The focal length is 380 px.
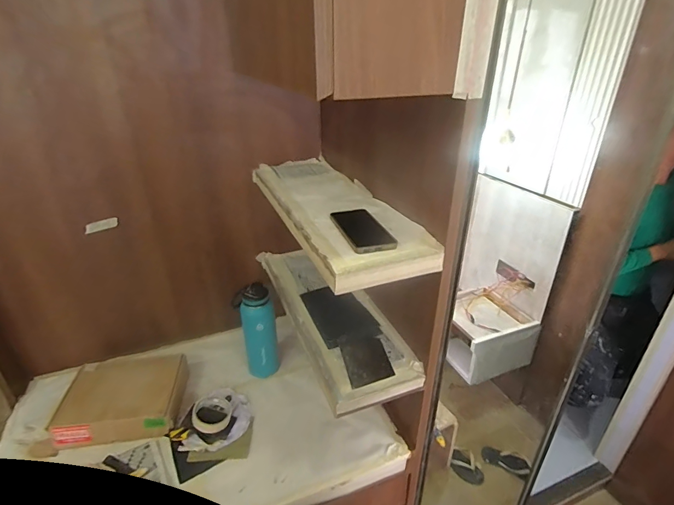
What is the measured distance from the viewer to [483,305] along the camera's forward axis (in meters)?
1.84

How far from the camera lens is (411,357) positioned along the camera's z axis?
0.83m

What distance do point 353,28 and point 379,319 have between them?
0.67 m

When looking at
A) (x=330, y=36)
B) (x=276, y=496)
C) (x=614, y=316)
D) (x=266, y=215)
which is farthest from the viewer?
(x=614, y=316)

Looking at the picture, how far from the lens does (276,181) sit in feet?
3.20

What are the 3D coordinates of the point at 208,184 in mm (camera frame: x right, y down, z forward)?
(-357, -189, 1065)

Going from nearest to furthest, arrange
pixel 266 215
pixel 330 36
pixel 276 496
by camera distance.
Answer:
pixel 330 36 → pixel 276 496 → pixel 266 215

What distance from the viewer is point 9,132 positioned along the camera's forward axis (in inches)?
32.68

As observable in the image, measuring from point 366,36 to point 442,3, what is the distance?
0.336 feet

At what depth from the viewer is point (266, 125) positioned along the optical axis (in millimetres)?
1045

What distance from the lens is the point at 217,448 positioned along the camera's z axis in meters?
0.90

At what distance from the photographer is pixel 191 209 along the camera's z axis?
3.547 feet

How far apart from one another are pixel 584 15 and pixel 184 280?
1.67 m

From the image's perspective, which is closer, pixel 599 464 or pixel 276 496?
pixel 276 496

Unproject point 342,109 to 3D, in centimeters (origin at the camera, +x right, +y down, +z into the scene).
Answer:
(1.2, -32.2, 86.3)

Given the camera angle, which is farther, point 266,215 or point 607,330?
point 607,330

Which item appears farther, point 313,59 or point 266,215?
point 266,215

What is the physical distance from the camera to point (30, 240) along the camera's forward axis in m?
0.92

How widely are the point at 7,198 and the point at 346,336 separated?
2.704ft

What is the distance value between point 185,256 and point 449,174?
84.7 cm

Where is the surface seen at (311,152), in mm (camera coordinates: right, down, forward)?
(-76, -292, 1121)

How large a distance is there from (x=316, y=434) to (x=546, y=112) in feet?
4.94

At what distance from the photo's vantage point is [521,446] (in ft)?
5.86
